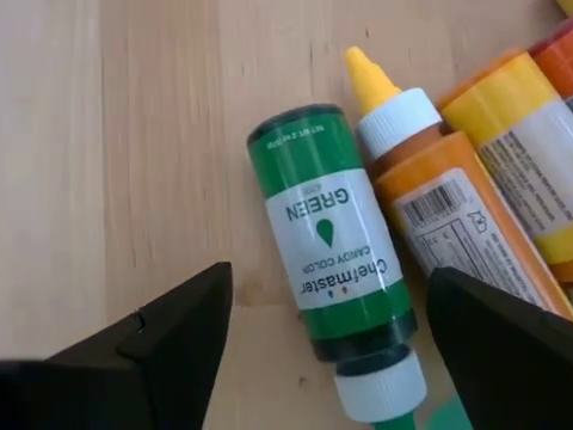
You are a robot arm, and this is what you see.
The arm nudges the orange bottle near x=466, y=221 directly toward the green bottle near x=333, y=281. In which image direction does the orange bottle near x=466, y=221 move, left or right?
left
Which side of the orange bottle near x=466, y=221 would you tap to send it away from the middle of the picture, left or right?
left
